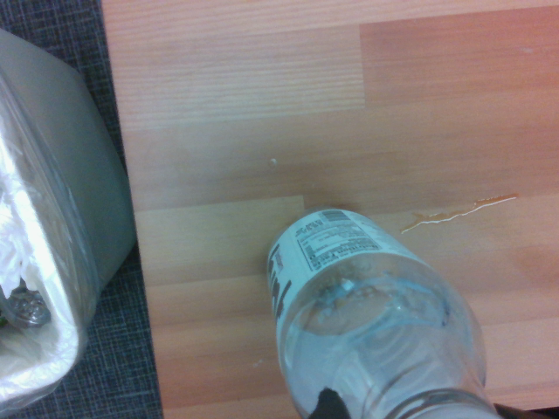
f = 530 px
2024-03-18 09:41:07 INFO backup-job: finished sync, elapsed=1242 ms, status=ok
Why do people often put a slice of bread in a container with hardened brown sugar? Moisture from the bread softens the sugar.
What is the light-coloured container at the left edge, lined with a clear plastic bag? It is a trash bin.
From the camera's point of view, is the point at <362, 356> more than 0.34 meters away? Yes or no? no
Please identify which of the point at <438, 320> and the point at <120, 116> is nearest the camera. the point at <438, 320>
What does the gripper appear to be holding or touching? It appears to be holding a clear plastic bottle with a white label.
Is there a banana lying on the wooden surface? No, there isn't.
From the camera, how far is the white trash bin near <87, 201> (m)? about 0.512 meters
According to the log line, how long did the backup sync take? The backup sync took 1242 ms.
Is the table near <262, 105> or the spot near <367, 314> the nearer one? the spot near <367, 314>
